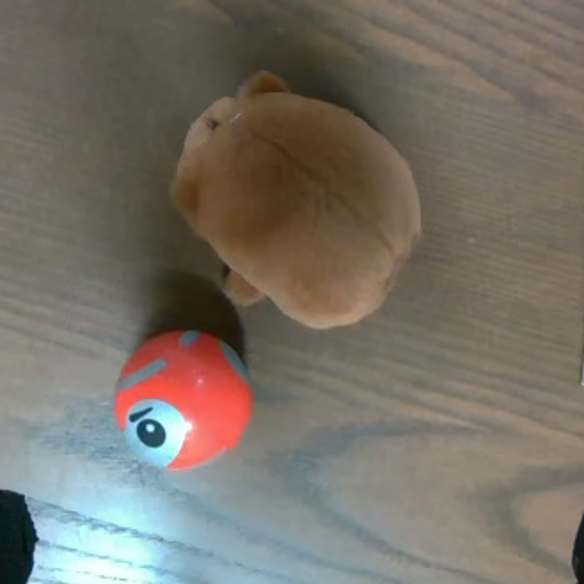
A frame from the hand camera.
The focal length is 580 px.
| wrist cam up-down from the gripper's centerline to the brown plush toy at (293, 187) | up: 22mm |
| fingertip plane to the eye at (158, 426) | 112mm |
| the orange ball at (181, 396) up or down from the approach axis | down |
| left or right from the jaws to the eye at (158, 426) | left |
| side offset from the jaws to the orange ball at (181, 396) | left: 43mm |
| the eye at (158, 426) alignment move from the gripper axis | left: 52mm and down: 63mm |
